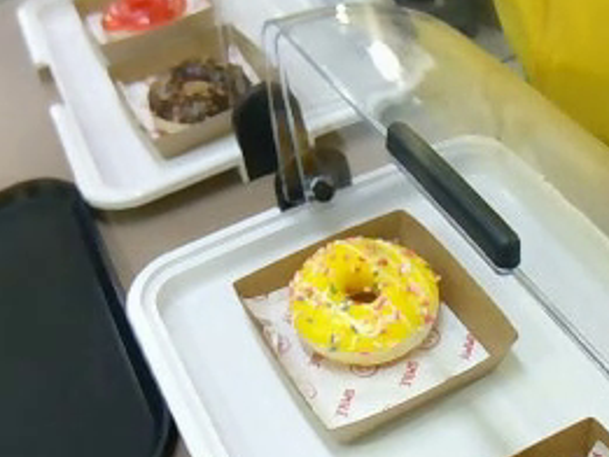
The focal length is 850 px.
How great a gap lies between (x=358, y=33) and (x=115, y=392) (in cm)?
27.5

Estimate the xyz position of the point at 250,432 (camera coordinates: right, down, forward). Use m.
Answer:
(-0.034, 0.121, 0.495)

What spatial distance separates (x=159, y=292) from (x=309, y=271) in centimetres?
11.2

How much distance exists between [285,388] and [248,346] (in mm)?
43

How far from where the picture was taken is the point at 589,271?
34.3 cm

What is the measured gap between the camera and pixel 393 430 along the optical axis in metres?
0.480

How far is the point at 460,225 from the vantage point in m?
0.323

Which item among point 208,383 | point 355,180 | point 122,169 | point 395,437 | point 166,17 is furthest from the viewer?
point 166,17

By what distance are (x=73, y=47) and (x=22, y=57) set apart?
0.068 meters

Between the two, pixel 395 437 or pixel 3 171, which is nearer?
pixel 395 437

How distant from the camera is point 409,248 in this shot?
569 mm

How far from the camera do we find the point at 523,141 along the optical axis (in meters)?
0.411

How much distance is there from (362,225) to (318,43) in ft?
0.458

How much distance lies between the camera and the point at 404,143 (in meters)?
0.359

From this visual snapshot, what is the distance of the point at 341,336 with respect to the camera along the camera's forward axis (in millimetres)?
499

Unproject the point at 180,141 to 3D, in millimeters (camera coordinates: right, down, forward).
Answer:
(-105, -74, 707)

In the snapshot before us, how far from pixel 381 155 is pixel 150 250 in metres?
0.190

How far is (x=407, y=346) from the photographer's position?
0.498 m

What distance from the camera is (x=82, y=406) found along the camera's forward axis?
0.536 metres

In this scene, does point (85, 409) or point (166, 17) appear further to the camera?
point (166, 17)

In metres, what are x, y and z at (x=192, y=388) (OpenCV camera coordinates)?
(-0.070, 0.096, 0.507)

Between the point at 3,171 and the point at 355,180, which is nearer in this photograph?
the point at 355,180

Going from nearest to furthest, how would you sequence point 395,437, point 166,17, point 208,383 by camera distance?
point 395,437 < point 208,383 < point 166,17
